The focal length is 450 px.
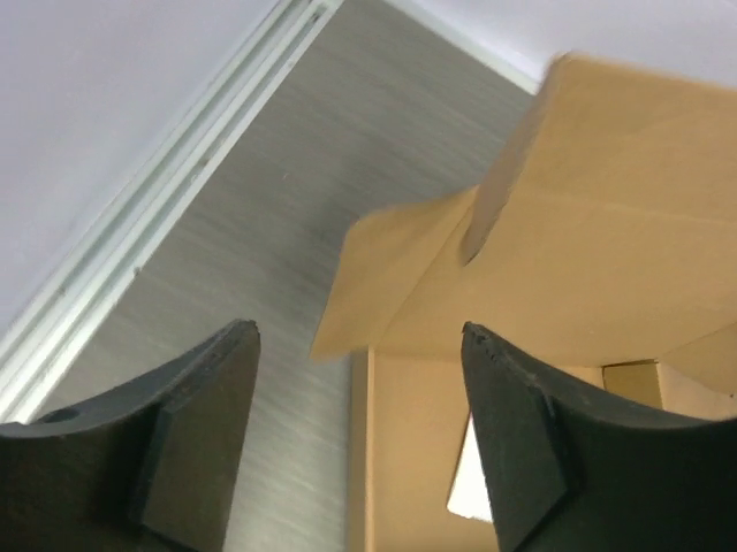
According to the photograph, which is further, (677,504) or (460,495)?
(460,495)

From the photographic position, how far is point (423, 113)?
0.470m

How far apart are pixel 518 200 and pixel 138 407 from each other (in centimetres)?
17.7

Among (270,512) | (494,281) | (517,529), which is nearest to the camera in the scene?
(517,529)

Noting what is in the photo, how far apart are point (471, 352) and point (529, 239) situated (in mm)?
119

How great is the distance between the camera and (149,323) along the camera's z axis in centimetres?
36.0

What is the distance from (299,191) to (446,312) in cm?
18.7

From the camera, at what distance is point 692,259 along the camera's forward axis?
0.253m

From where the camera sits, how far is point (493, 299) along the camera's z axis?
0.298m

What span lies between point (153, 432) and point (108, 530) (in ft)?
0.050

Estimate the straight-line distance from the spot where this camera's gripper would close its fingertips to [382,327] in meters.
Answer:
0.181

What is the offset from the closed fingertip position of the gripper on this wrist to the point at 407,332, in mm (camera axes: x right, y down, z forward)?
(32, 24, 199)

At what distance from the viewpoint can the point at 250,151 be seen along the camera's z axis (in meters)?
0.416

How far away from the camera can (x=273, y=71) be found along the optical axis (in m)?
0.454

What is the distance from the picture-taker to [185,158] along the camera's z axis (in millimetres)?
422

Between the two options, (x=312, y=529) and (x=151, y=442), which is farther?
(x=312, y=529)

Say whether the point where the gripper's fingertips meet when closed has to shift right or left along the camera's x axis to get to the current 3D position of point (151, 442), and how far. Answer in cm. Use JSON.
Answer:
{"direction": "left", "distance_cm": 3.4}

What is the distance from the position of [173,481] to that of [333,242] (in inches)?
13.25

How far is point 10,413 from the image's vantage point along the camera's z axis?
0.330 meters

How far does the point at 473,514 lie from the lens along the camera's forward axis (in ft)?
1.246

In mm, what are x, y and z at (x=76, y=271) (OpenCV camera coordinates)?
(-252, -6, 386)

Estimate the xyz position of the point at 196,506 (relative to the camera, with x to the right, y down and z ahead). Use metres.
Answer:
(-0.037, 0.049, 0.095)

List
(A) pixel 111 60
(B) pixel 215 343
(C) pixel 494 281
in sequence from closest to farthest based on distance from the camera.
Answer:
(B) pixel 215 343 < (C) pixel 494 281 < (A) pixel 111 60

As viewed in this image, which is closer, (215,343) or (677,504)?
(677,504)

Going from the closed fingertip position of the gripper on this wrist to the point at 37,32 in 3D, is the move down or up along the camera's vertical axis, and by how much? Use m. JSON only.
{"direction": "up", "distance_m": 0.157}

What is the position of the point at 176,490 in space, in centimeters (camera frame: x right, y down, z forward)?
(-3.7, 4.1, 8.6)

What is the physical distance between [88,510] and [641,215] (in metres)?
0.239
